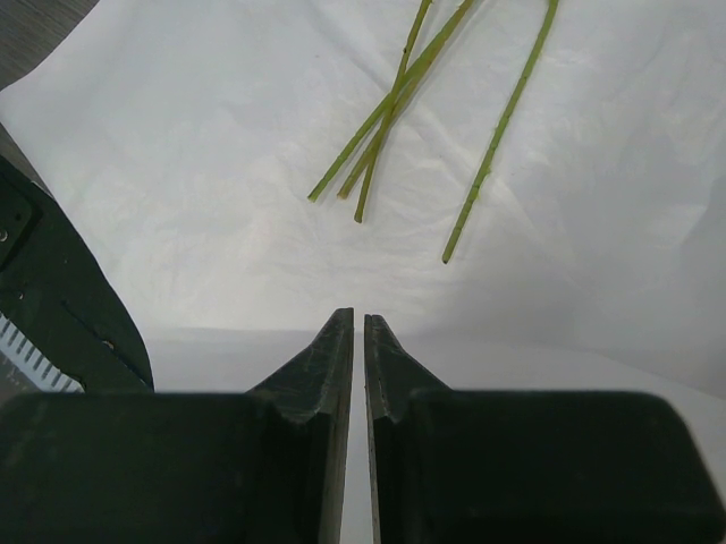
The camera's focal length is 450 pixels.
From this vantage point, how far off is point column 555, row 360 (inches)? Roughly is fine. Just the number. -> 11
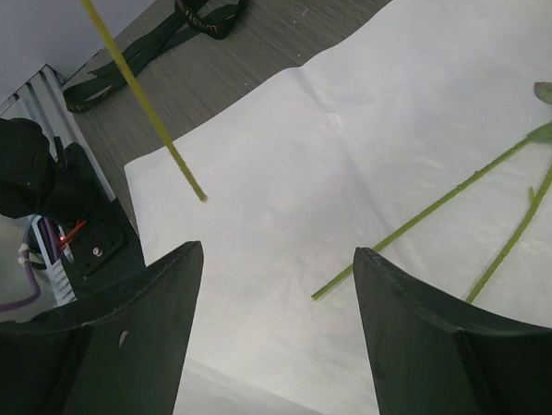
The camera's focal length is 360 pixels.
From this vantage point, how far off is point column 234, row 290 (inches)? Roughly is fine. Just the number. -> 14
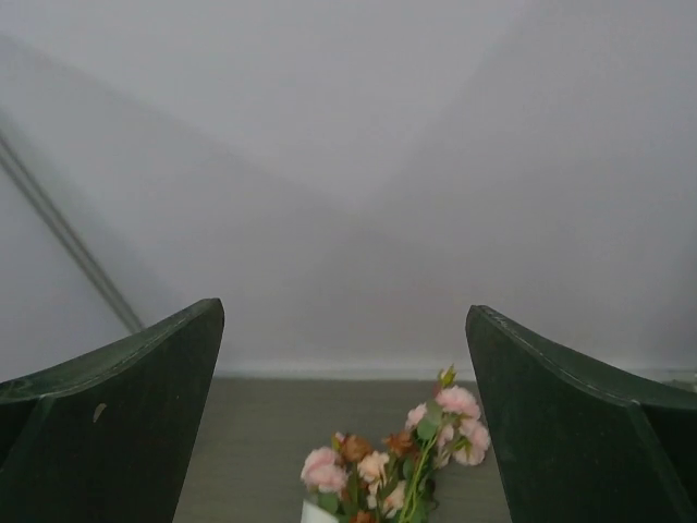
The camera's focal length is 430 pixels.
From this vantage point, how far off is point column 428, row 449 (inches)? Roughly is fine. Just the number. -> 27
